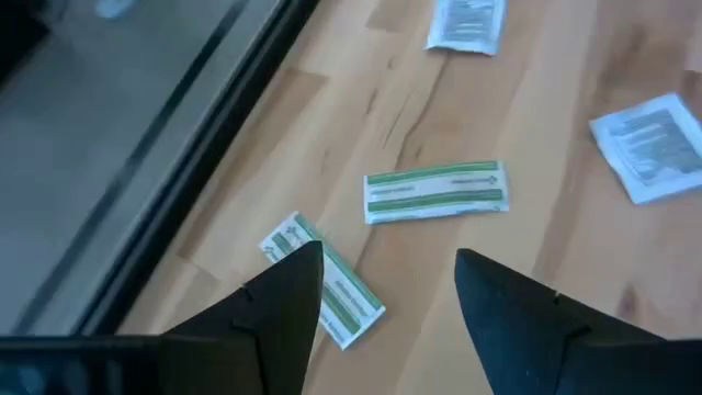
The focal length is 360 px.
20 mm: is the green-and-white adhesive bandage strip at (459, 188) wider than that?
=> yes
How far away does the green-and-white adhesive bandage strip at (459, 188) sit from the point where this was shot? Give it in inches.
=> It's about 8.8 in away.
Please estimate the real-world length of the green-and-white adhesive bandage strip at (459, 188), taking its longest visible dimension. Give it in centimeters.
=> 8.9 cm.
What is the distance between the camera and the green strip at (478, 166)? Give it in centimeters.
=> 22.6 cm.
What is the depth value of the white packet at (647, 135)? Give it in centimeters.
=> About 20.8 cm from the camera.
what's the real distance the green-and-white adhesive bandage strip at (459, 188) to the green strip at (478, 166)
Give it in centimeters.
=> 2.0 cm
